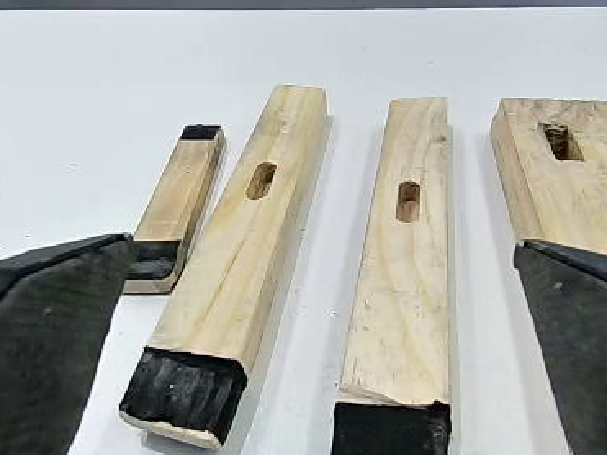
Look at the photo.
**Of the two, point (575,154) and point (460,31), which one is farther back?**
point (460,31)

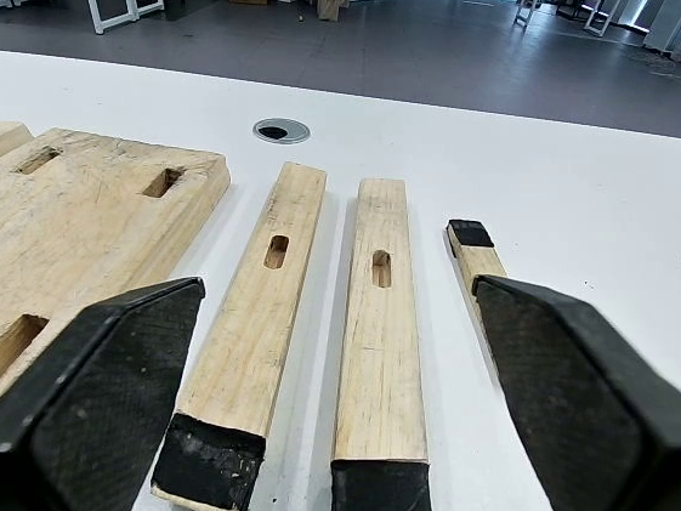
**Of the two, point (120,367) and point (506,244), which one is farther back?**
point (506,244)

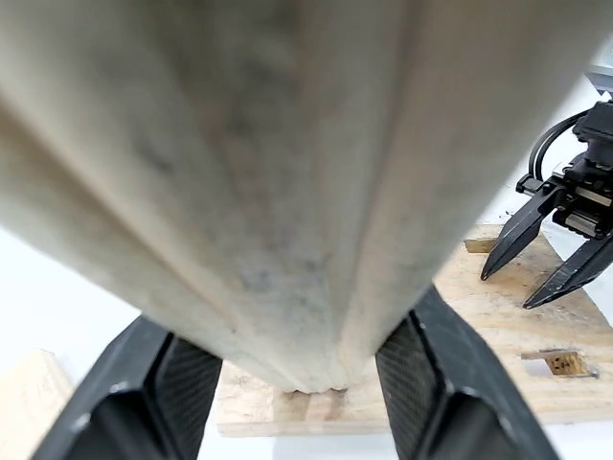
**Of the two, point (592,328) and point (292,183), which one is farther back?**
point (592,328)

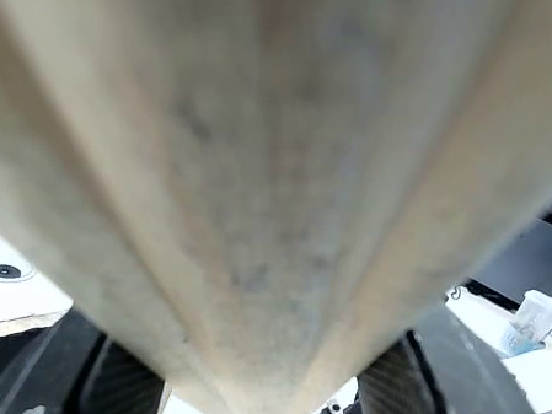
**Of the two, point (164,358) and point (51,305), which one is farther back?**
point (51,305)

